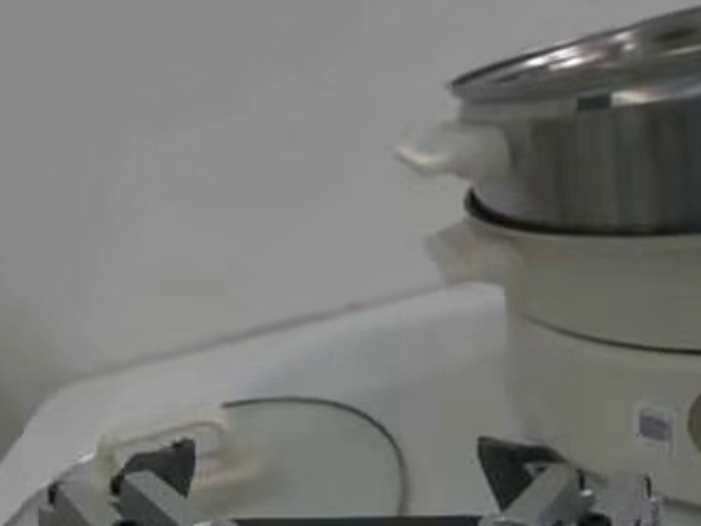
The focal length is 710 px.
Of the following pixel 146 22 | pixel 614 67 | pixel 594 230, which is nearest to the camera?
pixel 614 67

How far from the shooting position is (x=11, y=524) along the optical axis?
47.5 cm

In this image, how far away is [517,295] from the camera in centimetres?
39.0

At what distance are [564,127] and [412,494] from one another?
22.2cm

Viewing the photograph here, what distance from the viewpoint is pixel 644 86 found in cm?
29.2

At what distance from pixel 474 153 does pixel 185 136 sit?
0.41 metres

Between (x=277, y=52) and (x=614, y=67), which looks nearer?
(x=614, y=67)

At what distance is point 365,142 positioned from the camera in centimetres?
70.7

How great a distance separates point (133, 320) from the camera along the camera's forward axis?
732mm

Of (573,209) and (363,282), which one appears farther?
(363,282)

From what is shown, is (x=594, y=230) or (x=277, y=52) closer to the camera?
(x=594, y=230)

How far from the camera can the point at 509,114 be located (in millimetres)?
345

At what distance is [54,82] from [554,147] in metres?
0.52

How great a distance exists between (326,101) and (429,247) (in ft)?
1.01

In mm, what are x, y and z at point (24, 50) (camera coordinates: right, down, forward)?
(-311, -202, 658)

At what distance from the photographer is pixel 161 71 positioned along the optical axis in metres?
0.67

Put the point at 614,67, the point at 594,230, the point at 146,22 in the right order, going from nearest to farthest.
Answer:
the point at 614,67 → the point at 594,230 → the point at 146,22

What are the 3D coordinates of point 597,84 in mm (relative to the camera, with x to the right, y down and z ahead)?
(101, -73, 303)

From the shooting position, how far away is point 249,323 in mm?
742

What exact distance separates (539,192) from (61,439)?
466mm

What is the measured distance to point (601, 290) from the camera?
33.8cm

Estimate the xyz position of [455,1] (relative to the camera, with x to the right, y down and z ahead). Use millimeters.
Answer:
(97, -244, 679)

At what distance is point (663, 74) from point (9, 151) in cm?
60.5
